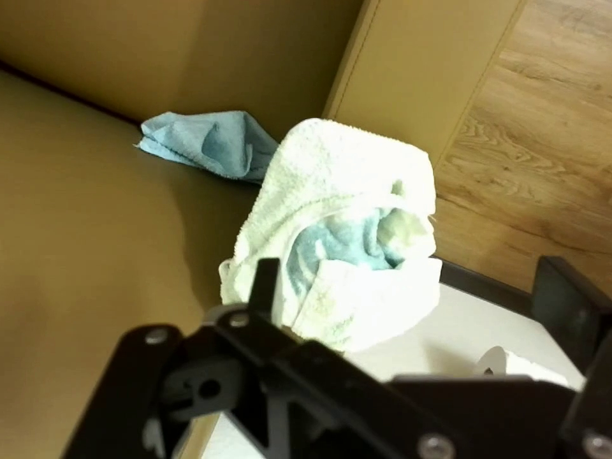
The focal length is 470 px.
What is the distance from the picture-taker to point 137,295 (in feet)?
1.345

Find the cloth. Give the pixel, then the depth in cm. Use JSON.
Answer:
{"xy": [346, 153], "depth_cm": 32.6}

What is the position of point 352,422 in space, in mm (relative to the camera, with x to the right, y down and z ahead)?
(8, 31, 76)

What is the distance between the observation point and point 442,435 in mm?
71

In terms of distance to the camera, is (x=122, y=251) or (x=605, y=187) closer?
(x=122, y=251)

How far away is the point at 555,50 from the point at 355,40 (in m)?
0.846

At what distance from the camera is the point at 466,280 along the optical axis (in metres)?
1.206

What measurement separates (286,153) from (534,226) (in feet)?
3.240

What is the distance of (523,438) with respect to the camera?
0.262ft

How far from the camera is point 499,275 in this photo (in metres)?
1.206

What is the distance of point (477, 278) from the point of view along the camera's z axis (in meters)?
1.216

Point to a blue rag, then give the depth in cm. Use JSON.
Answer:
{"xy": [206, 144], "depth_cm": 61.6}

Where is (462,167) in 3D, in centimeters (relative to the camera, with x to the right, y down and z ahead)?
(37.6, -14.8, 111.1)

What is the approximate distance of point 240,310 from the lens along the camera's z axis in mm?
121

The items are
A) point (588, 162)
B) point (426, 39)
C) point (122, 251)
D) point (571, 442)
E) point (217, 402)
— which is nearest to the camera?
point (571, 442)

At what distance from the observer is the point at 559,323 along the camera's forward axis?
0.137 meters

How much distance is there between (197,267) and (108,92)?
35.9 centimetres

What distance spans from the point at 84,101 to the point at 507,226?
96.0 cm

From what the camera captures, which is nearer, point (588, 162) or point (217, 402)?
point (217, 402)
